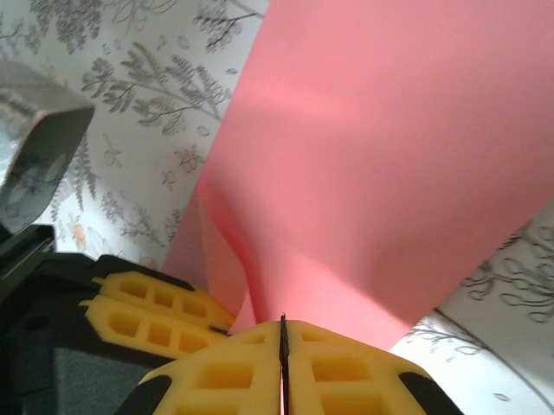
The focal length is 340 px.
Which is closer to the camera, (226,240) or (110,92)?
(226,240)

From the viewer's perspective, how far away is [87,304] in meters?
0.106

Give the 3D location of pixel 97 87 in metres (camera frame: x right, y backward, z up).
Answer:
(-0.097, -0.179, 0.064)

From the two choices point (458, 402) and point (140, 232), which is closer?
point (458, 402)

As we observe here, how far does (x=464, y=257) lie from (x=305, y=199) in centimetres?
5.2

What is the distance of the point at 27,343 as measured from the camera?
9.0 cm

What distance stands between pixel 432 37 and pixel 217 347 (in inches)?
3.67

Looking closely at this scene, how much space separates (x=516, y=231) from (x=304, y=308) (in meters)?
0.073

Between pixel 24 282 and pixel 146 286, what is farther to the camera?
pixel 146 286

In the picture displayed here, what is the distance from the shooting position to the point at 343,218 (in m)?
0.112

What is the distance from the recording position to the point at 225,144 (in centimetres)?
13.5

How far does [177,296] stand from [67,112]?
0.251ft

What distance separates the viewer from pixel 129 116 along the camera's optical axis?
167mm

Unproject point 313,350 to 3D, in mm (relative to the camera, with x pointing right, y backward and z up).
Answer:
(7, -71, -30)

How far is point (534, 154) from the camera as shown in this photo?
0.080m

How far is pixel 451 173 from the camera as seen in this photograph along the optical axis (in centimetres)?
9.1

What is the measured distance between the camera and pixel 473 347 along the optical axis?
0.311ft

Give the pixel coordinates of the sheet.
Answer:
(389, 156)
